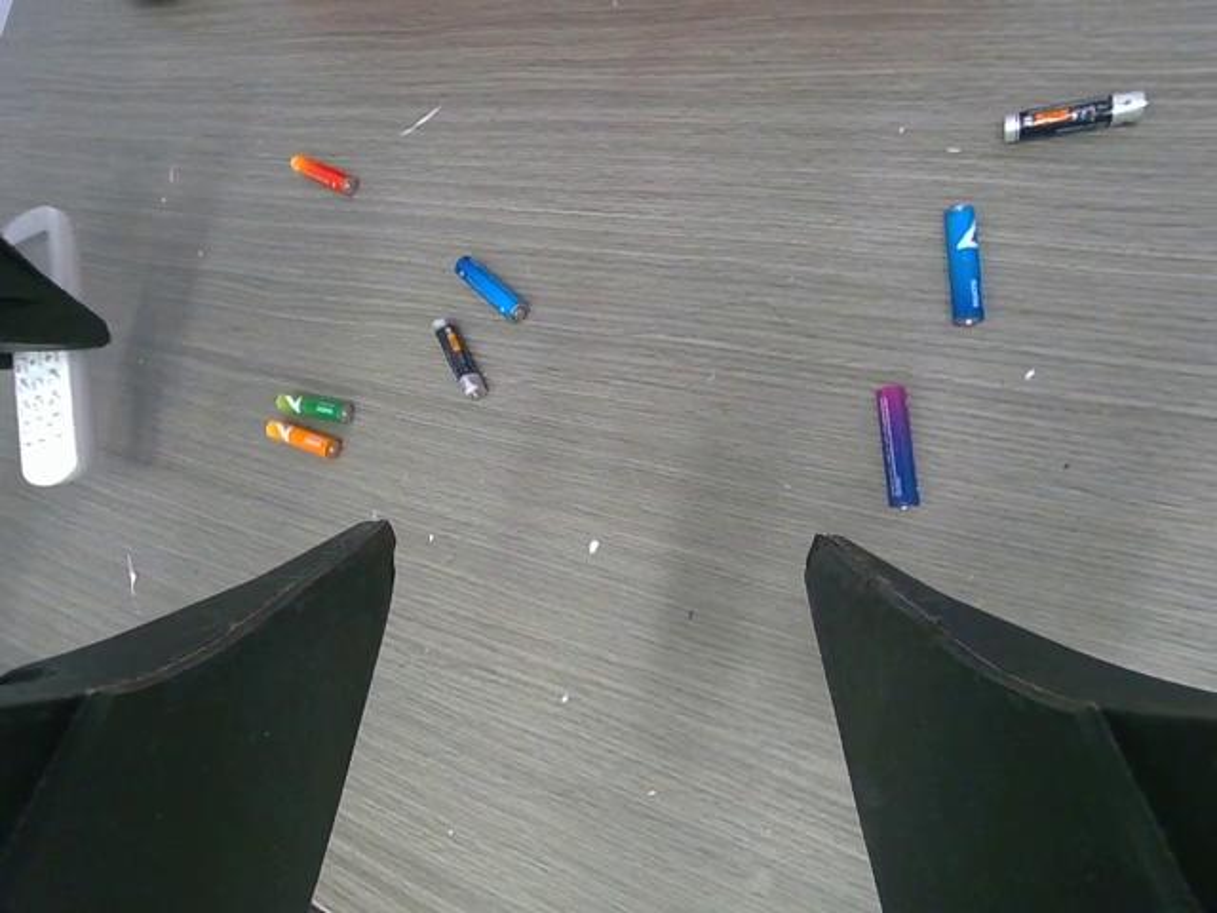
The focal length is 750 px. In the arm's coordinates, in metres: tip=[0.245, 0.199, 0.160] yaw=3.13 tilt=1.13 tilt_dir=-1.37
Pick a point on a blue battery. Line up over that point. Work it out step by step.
Blue battery: at (961, 217)
Spot straight below the gripper: (758, 578)
Gap right in the picture ≈ 0.079 m
Gap up in the picture ≈ 0.125 m
Picture right, in the arm's axes = (cos(yaw), sin(yaw)) = (cos(3.13), sin(3.13)) = (-1.000, 0.012)
Picture up, in the arm's axes = (-sin(yaw), cos(yaw)) = (-0.012, -1.000)
Move = gap right × picture right + gap up × picture up = 0.079 × (-1.000, 0.012) + 0.125 × (-0.012, -1.000) = (-0.081, -0.124) m
New position = tip + move = (0.245, 0.199) + (-0.081, -0.124) = (0.164, 0.075) m
Distance to move = √((-0.081)² + (-0.124)²) = 0.148 m
Lined up before moving (within 0.02 m)? 0.148 ≥ 0.02, so no
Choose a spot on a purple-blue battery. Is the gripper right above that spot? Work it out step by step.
Purple-blue battery: at (888, 398)
Spot straight below the gripper: (758, 578)
Gap right in the picture ≈ 0.050 m
Gap up in the picture ≈ 0.063 m
Picture right, in the arm's axes = (cos(yaw), sin(yaw)) = (cos(3.13), sin(3.13)) = (-1.000, 0.012)
Picture up, in the arm's axes = (-sin(yaw), cos(yaw)) = (-0.012, -1.000)
Move = gap right × picture right + gap up × picture up = 0.050 × (-1.000, 0.012) + 0.063 × (-0.012, -1.000) = (-0.051, -0.062) m
New position = tip + move = (0.245, 0.199) + (-0.051, -0.062) = (0.194, 0.137) m
Distance to move = √((-0.051)² + (-0.062)²) = 0.080 m
Lined up (within 0.02 m)? 0.080 ≥ 0.02, so no
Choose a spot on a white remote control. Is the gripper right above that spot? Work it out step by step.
White remote control: at (48, 379)
Spot straight below the gripper: (758, 578)
Gap right in the picture ≈ -0.347 m
Gap up in the picture ≈ 0.101 m
Picture right, in the arm's axes = (cos(yaw), sin(yaw)) = (cos(3.13), sin(3.13)) = (-1.000, 0.012)
Picture up, in the arm's axes = (-sin(yaw), cos(yaw)) = (-0.012, -1.000)
Move = gap right × picture right + gap up × picture up = -0.347 × (-1.000, 0.012) + 0.101 × (-0.012, -1.000) = (0.346, -0.105) m
New position = tip + move = (0.245, 0.199) + (0.346, -0.105) = (0.591, 0.094) m
Distance to move = √(0.346² + (-0.105)²) = 0.362 m
Lined up (within 0.02 m)? 0.362 ≥ 0.02, so no
